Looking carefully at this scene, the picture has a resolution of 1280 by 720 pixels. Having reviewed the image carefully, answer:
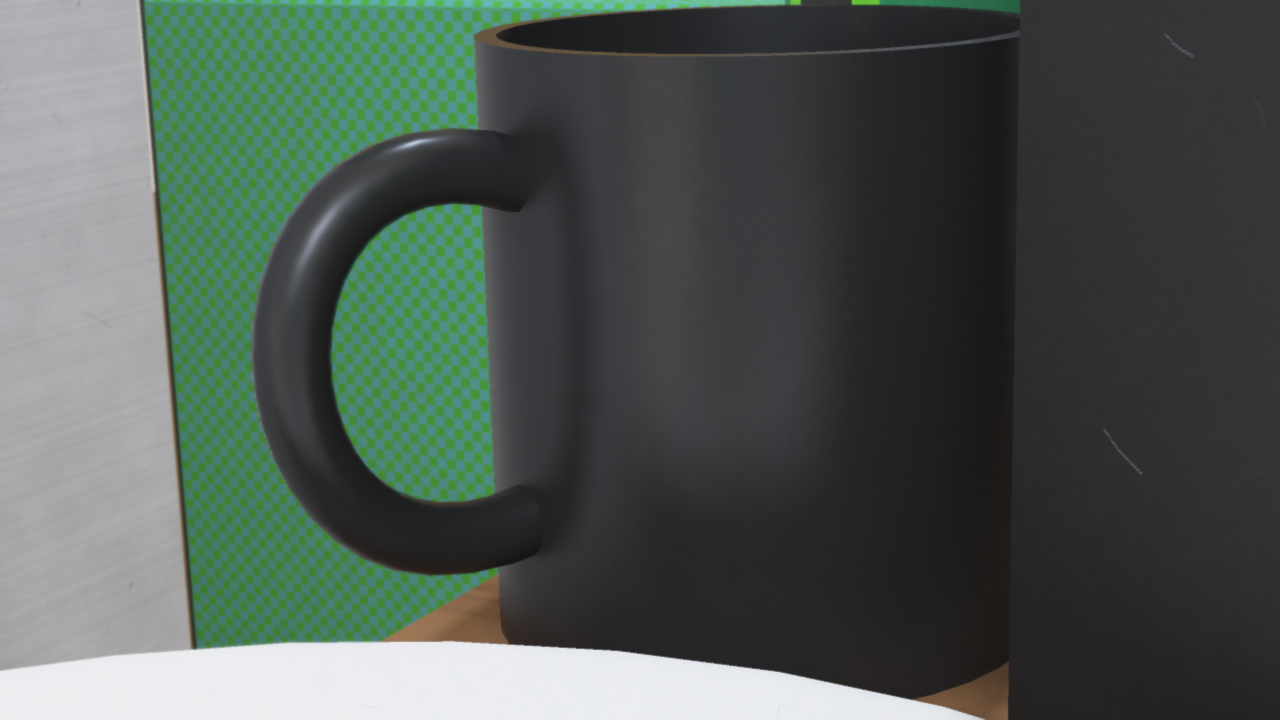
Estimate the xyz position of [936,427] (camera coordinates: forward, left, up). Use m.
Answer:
(0.268, -0.038, -0.009)

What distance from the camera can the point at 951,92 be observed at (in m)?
0.259

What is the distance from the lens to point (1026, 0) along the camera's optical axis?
22.7 cm

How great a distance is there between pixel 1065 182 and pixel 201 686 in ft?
0.362

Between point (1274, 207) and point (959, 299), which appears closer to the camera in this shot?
point (1274, 207)

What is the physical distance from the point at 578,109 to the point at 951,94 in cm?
4.6

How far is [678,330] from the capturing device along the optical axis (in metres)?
0.262

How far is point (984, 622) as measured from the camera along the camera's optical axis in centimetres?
28.1

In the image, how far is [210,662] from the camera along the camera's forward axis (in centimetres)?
23.7

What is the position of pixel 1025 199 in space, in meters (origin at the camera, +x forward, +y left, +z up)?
(0.232, -0.043, 0.018)

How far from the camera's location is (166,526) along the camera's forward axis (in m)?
0.757

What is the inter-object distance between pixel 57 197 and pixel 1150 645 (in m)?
0.537

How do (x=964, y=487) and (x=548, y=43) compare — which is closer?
(x=964, y=487)

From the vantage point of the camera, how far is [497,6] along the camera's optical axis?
1460 millimetres

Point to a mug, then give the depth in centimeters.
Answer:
(706, 338), 26.1 centimeters

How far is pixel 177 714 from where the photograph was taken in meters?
0.231

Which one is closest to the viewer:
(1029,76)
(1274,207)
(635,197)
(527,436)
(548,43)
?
(1274,207)

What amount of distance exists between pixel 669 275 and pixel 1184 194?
71 mm
